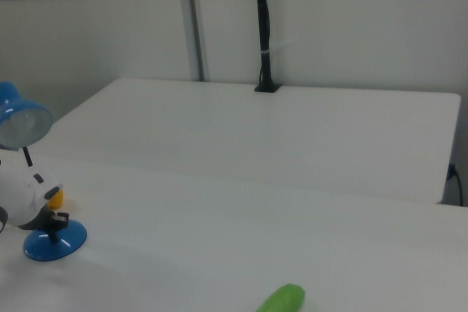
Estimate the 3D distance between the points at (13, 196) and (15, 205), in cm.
3.4
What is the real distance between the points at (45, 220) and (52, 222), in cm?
2.9
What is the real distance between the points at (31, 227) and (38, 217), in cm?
3.0
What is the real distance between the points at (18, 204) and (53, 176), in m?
0.095
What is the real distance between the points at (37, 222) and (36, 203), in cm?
6.7
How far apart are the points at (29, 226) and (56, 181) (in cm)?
10.9
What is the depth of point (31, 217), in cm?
102.6
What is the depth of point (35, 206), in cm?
101.7
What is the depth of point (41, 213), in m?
1.063
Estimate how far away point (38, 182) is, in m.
1.027
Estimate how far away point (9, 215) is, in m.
0.982
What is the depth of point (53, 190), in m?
1.032
